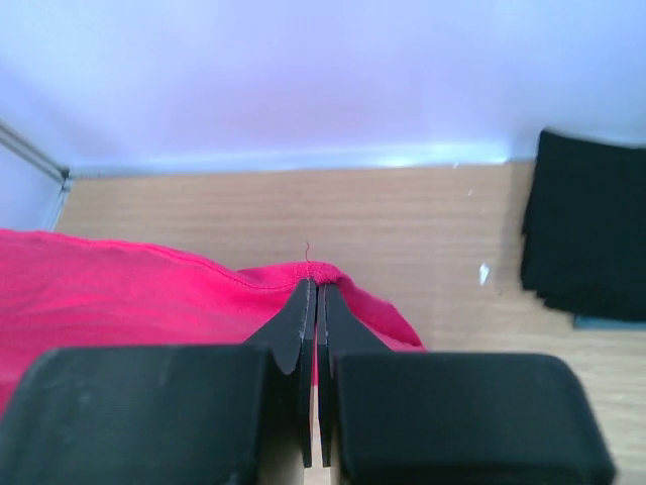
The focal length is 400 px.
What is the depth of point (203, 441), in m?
0.030
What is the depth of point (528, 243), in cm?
49.2
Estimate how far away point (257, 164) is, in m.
0.737
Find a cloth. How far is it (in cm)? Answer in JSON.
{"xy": [583, 227], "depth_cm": 47.4}
